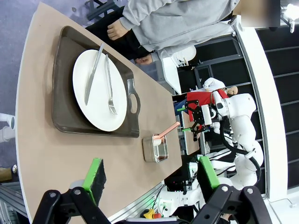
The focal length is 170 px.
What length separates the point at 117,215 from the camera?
657mm

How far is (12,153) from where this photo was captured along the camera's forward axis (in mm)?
875

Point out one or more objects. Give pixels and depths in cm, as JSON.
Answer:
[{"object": "plate", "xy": [119, 93], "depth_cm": 58.4}]

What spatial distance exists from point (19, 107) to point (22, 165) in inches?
4.32

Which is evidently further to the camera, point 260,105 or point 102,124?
point 260,105

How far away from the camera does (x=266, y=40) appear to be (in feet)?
12.095

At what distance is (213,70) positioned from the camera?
4.623 m

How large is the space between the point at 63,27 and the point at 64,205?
0.438 m

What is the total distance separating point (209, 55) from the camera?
15.378ft

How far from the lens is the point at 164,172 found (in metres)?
0.887

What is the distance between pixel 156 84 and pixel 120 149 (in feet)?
1.915

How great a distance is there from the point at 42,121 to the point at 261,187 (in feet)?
16.452

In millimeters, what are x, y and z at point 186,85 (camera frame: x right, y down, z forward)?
(1122, -880, 4955)

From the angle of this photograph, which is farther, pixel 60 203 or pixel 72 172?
pixel 72 172

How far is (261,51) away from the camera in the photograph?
3.774 metres

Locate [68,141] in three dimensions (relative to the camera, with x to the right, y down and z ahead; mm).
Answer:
(-190, 64, 368)

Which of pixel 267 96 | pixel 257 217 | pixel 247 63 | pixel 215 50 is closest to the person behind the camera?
pixel 257 217

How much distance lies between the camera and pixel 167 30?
77.9 cm
